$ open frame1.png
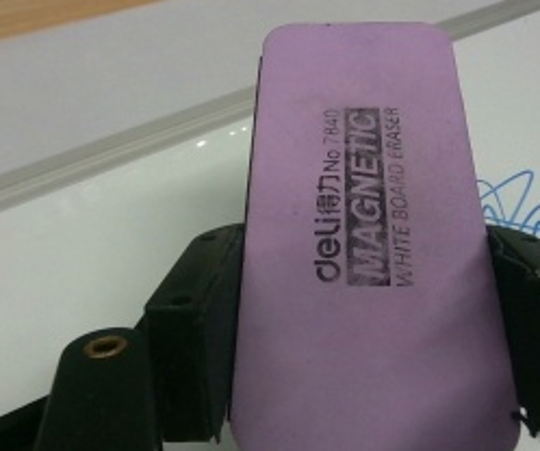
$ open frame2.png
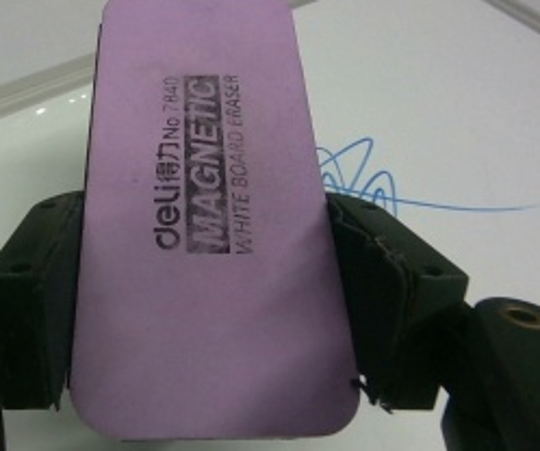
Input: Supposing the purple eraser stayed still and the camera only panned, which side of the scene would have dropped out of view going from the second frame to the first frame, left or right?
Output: right
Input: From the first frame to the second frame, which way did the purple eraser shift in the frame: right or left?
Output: left
